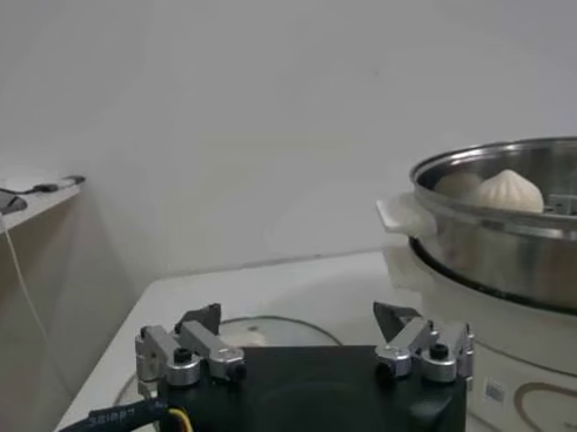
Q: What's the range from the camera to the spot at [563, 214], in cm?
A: The camera is 44.5 cm from the spot at [563, 214].
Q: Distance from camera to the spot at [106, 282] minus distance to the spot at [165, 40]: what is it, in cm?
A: About 13.5 cm further away.
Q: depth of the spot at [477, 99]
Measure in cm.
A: It's about 67.0 cm away.
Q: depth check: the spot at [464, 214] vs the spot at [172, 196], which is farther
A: Probably the spot at [172, 196].
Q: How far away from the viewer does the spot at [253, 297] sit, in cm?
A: Close to 64.0 cm.
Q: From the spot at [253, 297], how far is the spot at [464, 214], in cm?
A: About 41.2 cm, straight-line.
